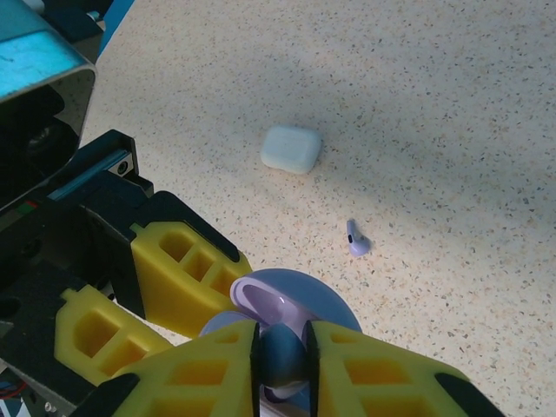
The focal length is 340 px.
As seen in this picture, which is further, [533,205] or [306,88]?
[306,88]

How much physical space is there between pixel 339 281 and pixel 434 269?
0.077m

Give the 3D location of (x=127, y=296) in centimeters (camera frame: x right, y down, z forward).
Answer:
(-6.3, 3.5, 14.0)

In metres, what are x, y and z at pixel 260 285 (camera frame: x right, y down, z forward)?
(-0.006, 0.023, 0.105)

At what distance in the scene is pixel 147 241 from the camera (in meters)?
0.113

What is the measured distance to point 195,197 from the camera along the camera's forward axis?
15.17 inches

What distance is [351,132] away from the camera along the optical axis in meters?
0.325

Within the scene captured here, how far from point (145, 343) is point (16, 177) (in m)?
0.056

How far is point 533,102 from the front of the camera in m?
0.265

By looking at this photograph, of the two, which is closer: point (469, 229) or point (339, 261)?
point (469, 229)

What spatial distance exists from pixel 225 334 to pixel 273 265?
0.245m

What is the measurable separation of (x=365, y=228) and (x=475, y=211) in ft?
0.282

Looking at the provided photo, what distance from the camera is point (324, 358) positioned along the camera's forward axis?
6.8 cm

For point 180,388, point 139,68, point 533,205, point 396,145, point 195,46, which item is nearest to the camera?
point 180,388

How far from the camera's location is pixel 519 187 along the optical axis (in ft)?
0.835

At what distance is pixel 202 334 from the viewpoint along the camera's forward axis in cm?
10.3

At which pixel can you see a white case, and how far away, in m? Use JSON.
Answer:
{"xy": [290, 148], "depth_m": 0.326}

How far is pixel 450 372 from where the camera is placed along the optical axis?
0.204 feet

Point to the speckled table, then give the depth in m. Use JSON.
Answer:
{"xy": [452, 105], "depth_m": 0.291}
